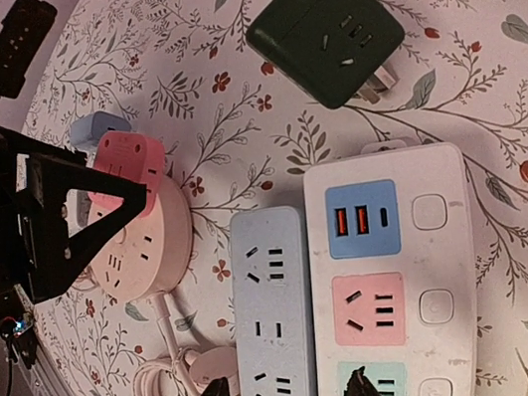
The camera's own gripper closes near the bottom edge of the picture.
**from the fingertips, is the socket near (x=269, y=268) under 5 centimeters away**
no

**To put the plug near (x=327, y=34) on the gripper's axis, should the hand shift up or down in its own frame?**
up

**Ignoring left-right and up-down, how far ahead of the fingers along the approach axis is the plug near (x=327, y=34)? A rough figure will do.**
9 centimeters

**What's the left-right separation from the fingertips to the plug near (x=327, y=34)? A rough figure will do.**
right by 2 centimeters

